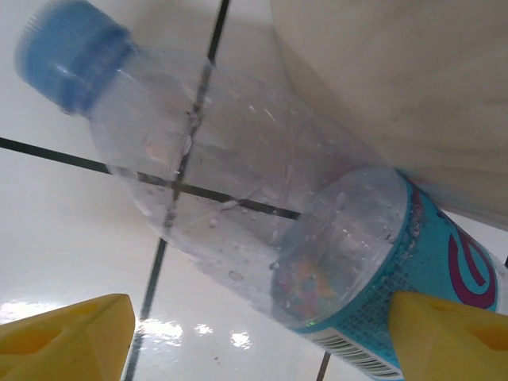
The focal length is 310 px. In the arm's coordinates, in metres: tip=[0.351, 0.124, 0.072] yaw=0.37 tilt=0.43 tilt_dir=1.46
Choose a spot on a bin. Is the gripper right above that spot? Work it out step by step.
Bin: at (397, 79)
Where the gripper would land: (259, 306)
Offset right in the image ≈ 0.031 m
Offset up in the image ≈ 0.062 m
Image right, in the arm's axes = (cos(yaw), sin(yaw)) = (cos(0.37), sin(0.37)) = (0.932, 0.362)
Image up, in the arm's axes = (-sin(yaw), cos(yaw)) = (-0.362, 0.932)
Move = offset right * image right + offset up * image up = 0.031 * (0.932, 0.362) + 0.062 * (-0.362, 0.932) = (0.006, 0.069) m
Target = tip + move = (0.351, 0.124) + (0.006, 0.069) = (0.357, 0.193) m
Length of the move = sqrt(0.006^2 + 0.069^2) = 0.069 m
Lined up (within 0.02 m)? 0.069 >= 0.02, so no
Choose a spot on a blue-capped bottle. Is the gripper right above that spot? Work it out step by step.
Blue-capped bottle: at (238, 198)
Where the gripper would land: (259, 306)
Offset right in the image ≈ 0.002 m
Offset up in the image ≈ 0.027 m
Image right, in the arm's axes = (cos(yaw), sin(yaw)) = (cos(0.37), sin(0.37)) = (0.932, 0.362)
Image up, in the arm's axes = (-sin(yaw), cos(yaw)) = (-0.362, 0.932)
Move = offset right * image right + offset up * image up = 0.002 * (0.932, 0.362) + 0.027 * (-0.362, 0.932) = (-0.008, 0.026) m
Target = tip + move = (0.351, 0.124) + (-0.008, 0.026) = (0.343, 0.150) m
Length of the move = sqrt((-0.008)^2 + 0.026^2) = 0.027 m
Lined up (within 0.02 m)? 0.027 >= 0.02, so no
